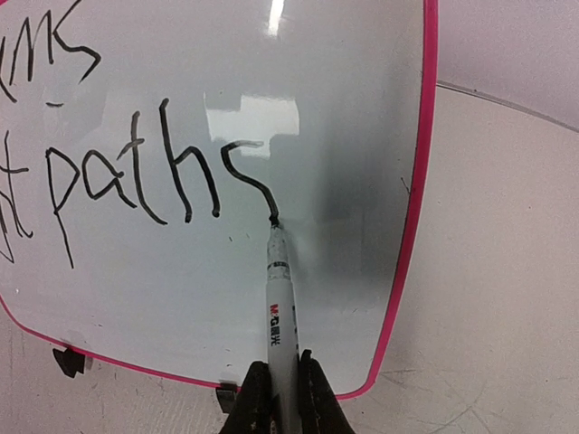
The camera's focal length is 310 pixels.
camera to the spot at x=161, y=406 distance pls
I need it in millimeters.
Around 220 millimeters.
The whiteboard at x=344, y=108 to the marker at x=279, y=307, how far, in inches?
Around 3.0 inches.
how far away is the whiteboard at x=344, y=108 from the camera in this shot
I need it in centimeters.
Around 11.3 centimeters.
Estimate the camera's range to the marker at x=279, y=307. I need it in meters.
Around 0.101 meters.
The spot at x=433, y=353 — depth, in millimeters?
Around 220 millimeters.
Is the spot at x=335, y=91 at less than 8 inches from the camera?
Yes.
